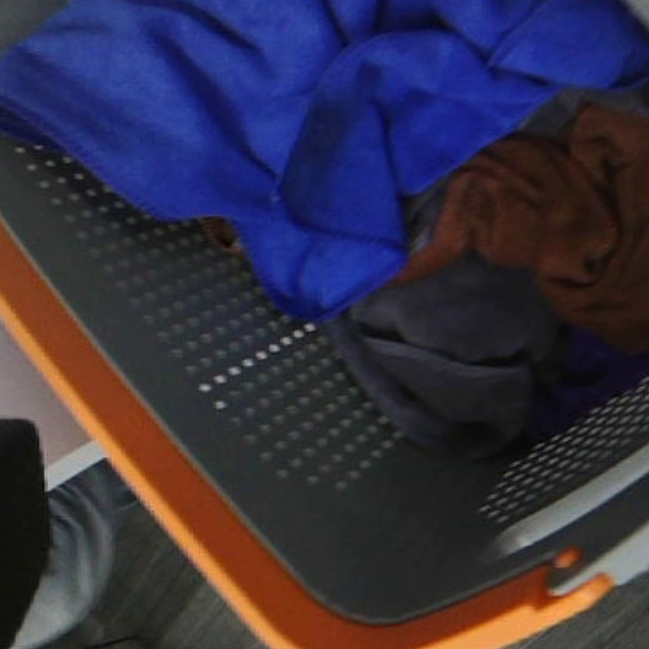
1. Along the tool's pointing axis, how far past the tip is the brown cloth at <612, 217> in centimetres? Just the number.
25.3
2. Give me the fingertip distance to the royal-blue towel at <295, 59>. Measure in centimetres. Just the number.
29.4
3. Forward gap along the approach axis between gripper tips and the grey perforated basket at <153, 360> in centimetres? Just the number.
24.2
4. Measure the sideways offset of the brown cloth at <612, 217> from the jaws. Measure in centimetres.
right 10.4
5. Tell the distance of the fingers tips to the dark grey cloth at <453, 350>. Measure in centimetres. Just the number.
28.7
